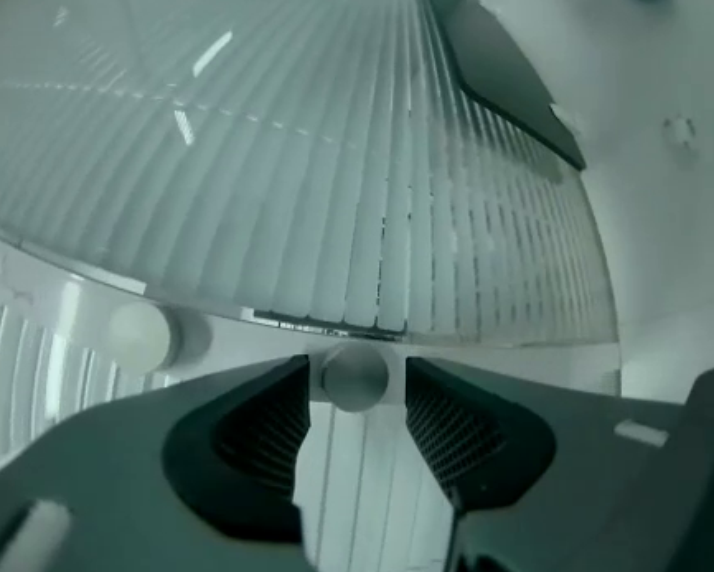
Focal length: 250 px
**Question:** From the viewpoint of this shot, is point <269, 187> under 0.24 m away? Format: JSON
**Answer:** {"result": true}

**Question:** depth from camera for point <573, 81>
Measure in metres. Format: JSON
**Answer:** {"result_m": 0.243}

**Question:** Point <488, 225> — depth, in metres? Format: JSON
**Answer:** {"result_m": 0.203}

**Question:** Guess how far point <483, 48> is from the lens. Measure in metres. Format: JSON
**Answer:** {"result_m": 0.238}

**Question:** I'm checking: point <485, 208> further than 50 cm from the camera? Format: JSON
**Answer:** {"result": false}

